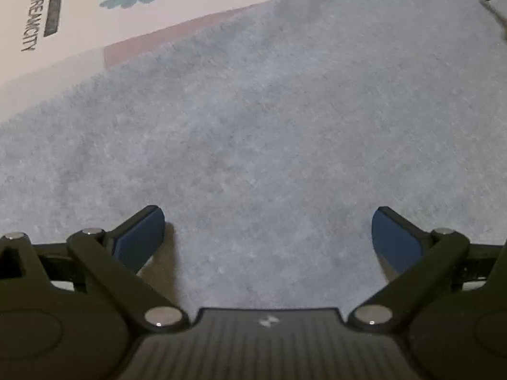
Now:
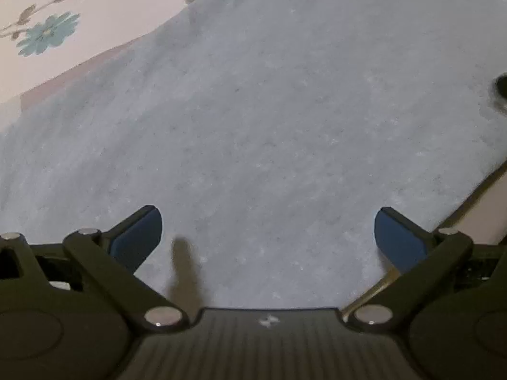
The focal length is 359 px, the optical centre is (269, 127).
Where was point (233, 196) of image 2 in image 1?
[377, 187]
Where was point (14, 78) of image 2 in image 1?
[95, 29]
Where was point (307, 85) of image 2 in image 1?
[439, 80]
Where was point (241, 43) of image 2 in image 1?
[368, 28]
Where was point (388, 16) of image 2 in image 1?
[500, 26]
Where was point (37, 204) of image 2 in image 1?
[129, 173]
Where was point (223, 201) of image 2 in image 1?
[366, 191]
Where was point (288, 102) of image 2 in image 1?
[423, 95]
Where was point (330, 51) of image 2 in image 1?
[455, 50]
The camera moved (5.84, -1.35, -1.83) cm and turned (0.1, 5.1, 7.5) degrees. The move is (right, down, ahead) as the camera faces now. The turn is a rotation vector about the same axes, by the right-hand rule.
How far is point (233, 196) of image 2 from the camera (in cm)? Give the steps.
Same point in image 1: (377, 187)
Lens distortion: small
With the camera's turn undone = (377, 187) rotated by (-0.1, -5.1, -7.5) degrees = (350, 174)
Parallax in x = 350 − 233 = 117 px
Pixels from centre = 350 − 269 = 81 px
Depth = (focal length × move right − pixels from centre × move ahead) ÷ parallax = (359 × 5.84 − 81 × (-1.83)) ÷ 117 = (2096.56 − (-148.23)) ÷ 117 = 2244.79 ÷ 117 = 19.2 cm
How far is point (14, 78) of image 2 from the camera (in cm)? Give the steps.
Same point in image 1: (95, 29)
Lens distortion: too large to triangulate
Depth by eye ≈ 26.0 cm
